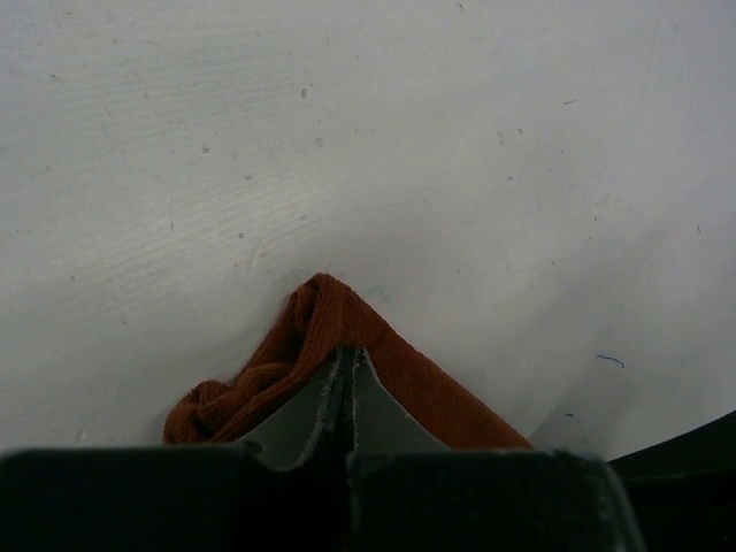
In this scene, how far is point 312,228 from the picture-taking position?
16.5cm

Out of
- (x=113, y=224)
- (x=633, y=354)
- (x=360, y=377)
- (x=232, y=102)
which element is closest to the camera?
(x=360, y=377)

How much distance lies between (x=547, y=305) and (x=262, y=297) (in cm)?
14.2

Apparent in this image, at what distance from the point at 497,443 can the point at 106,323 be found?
0.437 ft

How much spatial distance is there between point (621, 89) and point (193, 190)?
0.263 metres

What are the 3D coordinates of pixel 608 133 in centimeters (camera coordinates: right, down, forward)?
(13.8, -8.6, 26.3)

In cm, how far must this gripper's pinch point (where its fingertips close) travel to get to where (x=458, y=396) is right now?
4.3

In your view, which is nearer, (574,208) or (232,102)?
(232,102)

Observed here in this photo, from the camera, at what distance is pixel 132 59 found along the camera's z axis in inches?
5.53

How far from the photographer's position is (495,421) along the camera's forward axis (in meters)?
0.161

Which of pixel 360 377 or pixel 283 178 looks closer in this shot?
pixel 360 377

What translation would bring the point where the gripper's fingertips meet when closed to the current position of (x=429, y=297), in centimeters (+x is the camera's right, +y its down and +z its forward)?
(3.1, -1.7, 3.9)

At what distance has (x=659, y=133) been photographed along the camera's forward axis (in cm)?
29.1

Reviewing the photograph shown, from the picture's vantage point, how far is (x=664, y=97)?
299mm

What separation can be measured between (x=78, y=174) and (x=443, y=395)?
135mm

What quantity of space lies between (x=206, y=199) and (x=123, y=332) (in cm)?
4.9

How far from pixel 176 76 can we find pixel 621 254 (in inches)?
9.49

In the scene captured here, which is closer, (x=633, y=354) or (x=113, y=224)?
(x=113, y=224)

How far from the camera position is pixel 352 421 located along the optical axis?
0.283 feet

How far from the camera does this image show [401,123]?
0.189 metres

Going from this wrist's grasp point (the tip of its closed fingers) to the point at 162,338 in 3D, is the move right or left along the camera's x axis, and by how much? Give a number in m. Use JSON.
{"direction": "left", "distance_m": 0.057}

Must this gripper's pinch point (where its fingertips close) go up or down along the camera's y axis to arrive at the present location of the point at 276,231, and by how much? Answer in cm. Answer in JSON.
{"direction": "up", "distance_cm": 4.1}

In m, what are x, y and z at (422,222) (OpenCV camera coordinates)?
(0.020, -0.024, 0.190)

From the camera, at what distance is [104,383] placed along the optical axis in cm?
12.8

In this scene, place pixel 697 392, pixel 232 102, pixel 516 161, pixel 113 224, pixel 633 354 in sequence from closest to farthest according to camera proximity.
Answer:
pixel 113 224, pixel 232 102, pixel 516 161, pixel 633 354, pixel 697 392

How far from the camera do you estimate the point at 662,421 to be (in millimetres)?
262

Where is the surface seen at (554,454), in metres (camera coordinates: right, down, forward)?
(0.014, 0.013, 0.034)
